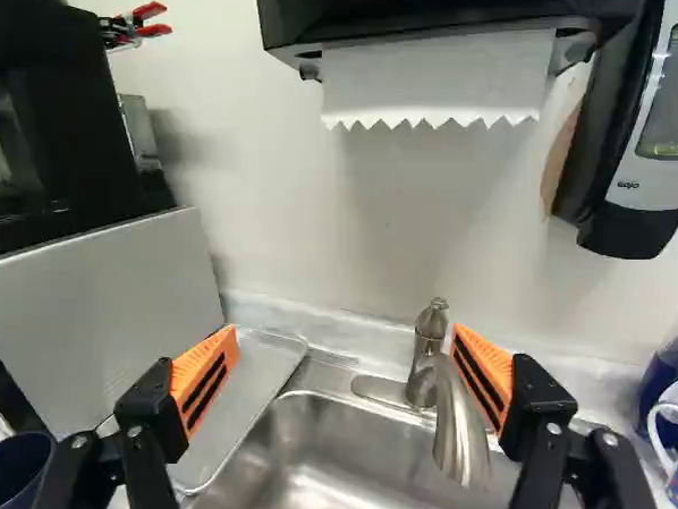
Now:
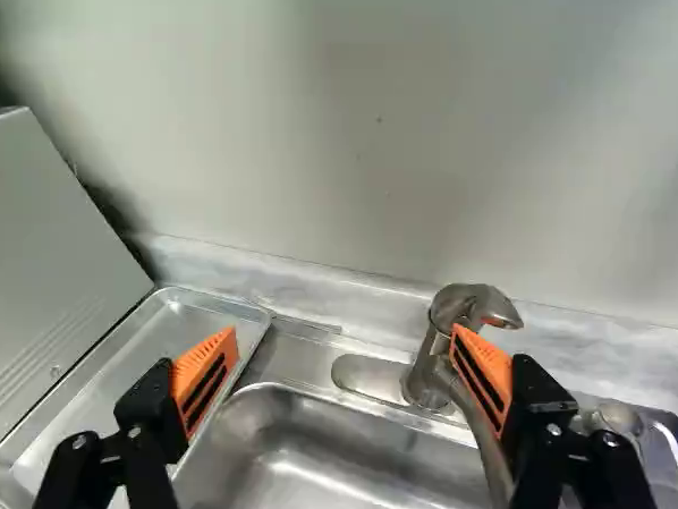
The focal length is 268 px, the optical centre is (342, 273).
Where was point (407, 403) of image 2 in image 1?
[407, 406]
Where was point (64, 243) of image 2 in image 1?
[191, 282]
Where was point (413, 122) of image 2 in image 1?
[404, 228]
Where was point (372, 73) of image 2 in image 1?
[383, 205]
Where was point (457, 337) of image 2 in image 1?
on the gripper
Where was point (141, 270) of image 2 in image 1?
[221, 312]
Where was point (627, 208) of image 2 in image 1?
[524, 273]
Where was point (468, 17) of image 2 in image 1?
[426, 187]
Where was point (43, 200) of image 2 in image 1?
[191, 255]
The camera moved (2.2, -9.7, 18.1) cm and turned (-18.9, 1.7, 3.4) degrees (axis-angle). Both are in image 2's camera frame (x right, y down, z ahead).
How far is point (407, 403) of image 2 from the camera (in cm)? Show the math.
Same point in image 1: (407, 406)
Lens distortion: small
Corrected for the turn = (407, 406) rotated by (18.9, -1.7, -3.4) degrees = (397, 304)
Disparity in y = 304 - 403 = -99 px
Pixels from centre = 304 - 273 = 31 px
Depth = (focal length × move down - pixels from centre × move ahead) / disparity = (268 × (-9.7) - 31 × 18.1) / (-99) = (-2599.6 - 561.1) / (-99) = -3160.7 / (-99) = 31.9 cm
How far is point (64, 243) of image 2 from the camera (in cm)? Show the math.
Same point in image 1: (191, 282)
Lens distortion: too large to triangulate
Estimated depth ≈ 31.9 cm
